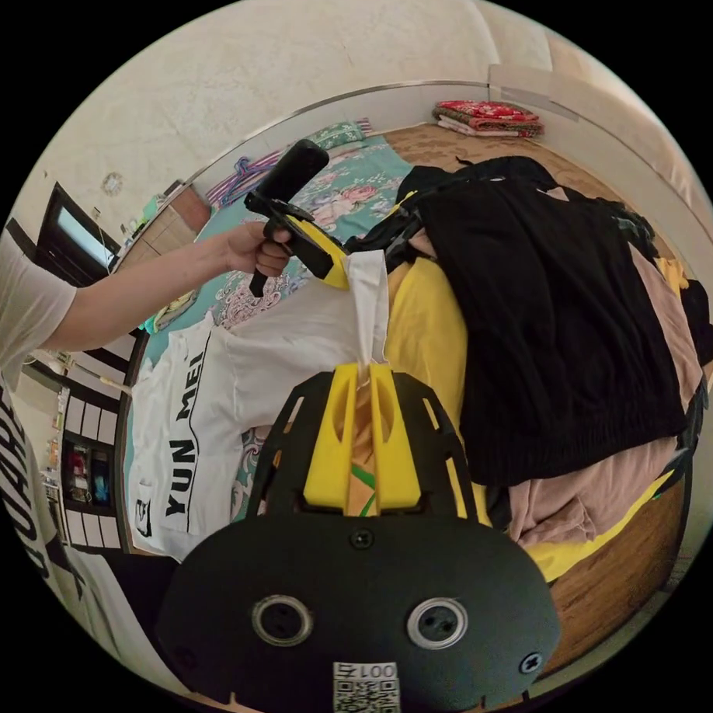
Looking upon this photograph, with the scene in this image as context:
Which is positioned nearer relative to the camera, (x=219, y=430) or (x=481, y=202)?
(x=481, y=202)

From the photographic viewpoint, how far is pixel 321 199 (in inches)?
28.16

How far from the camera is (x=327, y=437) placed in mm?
75

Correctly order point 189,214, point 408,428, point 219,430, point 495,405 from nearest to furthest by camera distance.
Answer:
point 408,428 → point 495,405 → point 219,430 → point 189,214

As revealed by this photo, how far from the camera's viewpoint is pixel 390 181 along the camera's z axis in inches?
24.97

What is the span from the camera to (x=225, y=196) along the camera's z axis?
1.31m

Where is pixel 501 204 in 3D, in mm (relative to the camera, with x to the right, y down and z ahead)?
(251, -269, 276)

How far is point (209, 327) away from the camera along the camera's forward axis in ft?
1.74

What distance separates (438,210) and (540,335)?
305 mm

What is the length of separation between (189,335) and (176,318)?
0.928 feet

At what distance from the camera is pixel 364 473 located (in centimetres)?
24.8

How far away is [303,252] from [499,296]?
0.20 metres

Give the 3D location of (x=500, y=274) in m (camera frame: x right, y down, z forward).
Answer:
(0.178, -0.104, 0.225)

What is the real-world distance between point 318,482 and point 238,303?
2.060ft

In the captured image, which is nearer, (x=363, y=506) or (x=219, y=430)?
(x=363, y=506)

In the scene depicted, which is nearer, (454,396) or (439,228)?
(454,396)

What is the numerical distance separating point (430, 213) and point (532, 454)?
42.1 centimetres

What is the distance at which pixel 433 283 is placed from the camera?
272 mm

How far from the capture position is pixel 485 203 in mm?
292

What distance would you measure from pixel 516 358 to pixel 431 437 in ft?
0.47

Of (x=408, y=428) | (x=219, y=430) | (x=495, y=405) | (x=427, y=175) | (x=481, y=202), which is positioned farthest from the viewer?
(x=427, y=175)

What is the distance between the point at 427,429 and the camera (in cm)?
7.7

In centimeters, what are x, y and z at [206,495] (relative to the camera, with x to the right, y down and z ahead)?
(-29.4, 26.6, 31.1)
